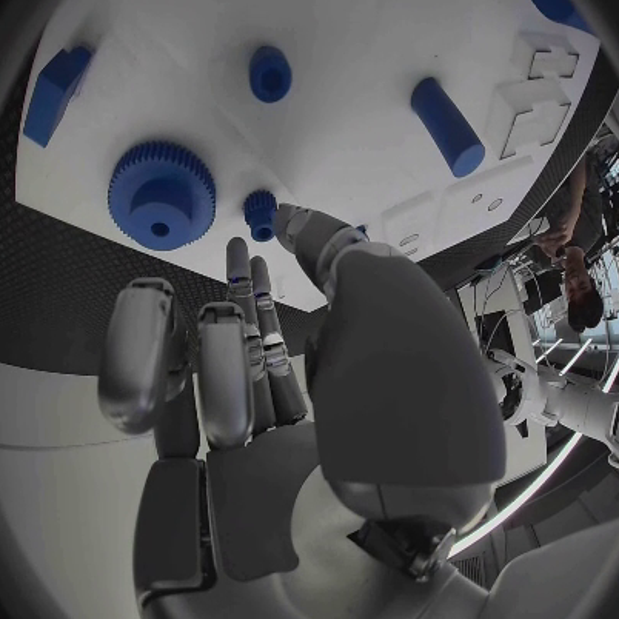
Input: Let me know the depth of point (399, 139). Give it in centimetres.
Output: ~11.1 cm
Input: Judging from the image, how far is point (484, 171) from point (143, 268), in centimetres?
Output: ~34.5 cm
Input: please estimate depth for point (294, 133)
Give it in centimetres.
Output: ~9.8 cm
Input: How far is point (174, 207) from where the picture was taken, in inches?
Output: ~3.4 in
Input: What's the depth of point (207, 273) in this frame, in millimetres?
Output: ~195 mm
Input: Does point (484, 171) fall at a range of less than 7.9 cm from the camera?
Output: no
